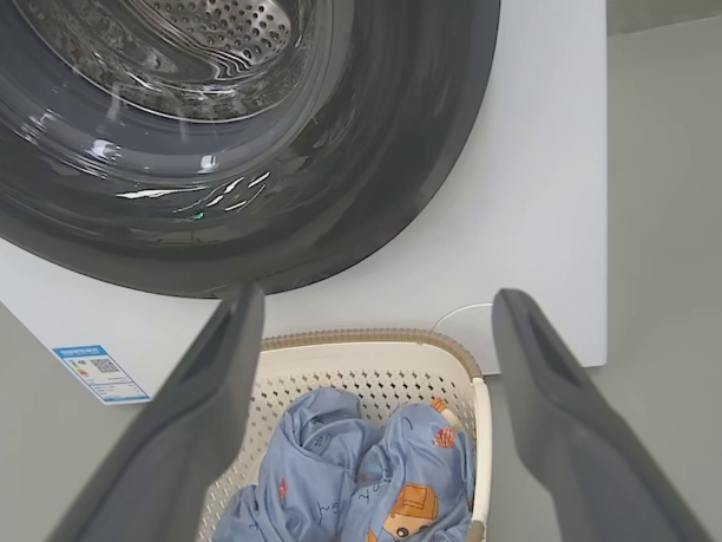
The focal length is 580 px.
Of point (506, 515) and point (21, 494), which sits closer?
point (506, 515)

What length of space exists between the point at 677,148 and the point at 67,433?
0.92m

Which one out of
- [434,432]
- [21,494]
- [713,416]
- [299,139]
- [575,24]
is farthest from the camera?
[21,494]

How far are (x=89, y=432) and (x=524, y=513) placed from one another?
53.4cm

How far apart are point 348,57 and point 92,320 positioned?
40.6 centimetres

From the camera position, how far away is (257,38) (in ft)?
1.38

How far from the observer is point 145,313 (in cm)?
58.4

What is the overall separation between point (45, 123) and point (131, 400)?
371 mm

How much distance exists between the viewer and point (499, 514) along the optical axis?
0.53 m

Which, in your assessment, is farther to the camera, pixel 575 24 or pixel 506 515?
pixel 506 515

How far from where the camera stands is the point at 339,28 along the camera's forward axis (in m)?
0.36

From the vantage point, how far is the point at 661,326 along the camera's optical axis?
2.031 feet

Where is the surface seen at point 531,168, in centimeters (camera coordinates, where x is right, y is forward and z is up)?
(12.4, 42.3, 7.5)

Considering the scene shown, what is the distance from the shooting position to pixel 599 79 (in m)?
0.37

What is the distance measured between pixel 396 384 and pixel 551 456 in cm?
48.5

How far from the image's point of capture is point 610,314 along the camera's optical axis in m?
0.65

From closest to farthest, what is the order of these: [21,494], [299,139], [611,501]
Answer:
[611,501] → [299,139] → [21,494]

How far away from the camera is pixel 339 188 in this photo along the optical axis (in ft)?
1.32

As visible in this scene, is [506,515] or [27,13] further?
[506,515]

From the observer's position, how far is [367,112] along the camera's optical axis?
368 mm

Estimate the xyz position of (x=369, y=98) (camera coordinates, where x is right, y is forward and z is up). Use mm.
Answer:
(5, 362, 109)

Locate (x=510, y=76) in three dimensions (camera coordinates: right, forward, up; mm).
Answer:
(97, 377, 128)

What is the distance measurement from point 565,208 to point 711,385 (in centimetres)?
26.5
